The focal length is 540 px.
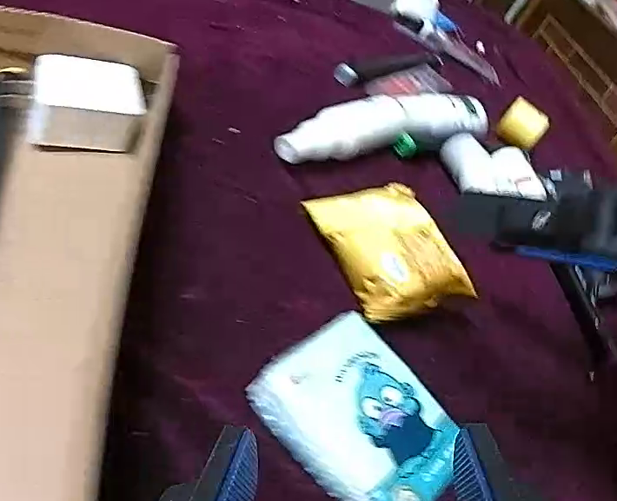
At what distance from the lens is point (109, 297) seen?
0.498ft

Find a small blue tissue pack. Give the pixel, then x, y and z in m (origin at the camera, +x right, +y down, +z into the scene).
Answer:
(361,423), at (0.019, 0.061, 0.183)

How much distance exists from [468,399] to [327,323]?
0.248 feet

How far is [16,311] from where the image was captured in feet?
0.557

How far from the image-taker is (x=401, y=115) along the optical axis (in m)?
0.332

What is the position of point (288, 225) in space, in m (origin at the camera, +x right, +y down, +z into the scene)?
(-0.009, -0.012, 0.259)

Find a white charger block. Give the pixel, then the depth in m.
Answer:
[86,109], 0.215 m

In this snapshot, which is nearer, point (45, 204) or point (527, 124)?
point (45, 204)

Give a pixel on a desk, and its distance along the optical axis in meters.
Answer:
(260,84), 0.333 meters

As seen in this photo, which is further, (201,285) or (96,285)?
(201,285)

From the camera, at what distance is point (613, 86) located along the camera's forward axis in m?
1.060

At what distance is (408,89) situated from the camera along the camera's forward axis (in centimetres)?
39.4

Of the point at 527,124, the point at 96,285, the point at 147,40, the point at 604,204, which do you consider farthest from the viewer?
the point at 527,124

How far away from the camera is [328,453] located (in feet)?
0.567

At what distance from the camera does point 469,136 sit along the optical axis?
367 millimetres

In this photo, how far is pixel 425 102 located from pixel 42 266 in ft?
0.879

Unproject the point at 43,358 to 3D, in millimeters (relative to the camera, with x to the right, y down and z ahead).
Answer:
(-91, 34, 164)

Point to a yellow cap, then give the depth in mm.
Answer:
(524,121), 414 mm

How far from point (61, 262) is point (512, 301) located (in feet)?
0.783

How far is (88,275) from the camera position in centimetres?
19.2

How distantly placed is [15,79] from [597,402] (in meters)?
0.363
